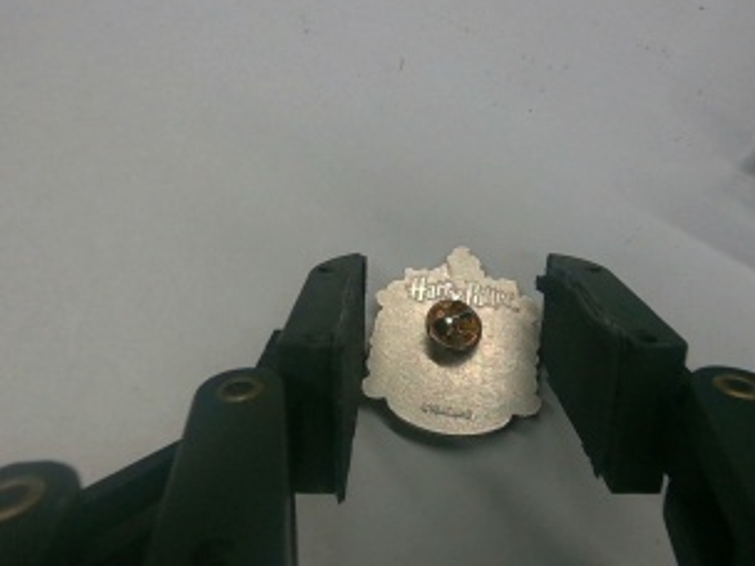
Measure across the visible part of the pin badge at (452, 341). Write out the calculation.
True size ~ 2.8 cm
Opposite edges: (371, 341), (537, 341)
Apparent size = 537 - 371 = 166 px
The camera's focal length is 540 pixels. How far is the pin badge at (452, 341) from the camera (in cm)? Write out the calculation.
Depth = focal length * true size / apparent size = 540 * 2.8 / 166 = 9.1 cm
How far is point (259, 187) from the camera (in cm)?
13.1
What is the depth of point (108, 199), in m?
0.130
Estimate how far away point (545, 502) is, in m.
0.095
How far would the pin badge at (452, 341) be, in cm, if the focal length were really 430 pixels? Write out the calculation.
Depth = focal length * true size / apparent size = 430 * 2.8 / 166 = 7.3 cm
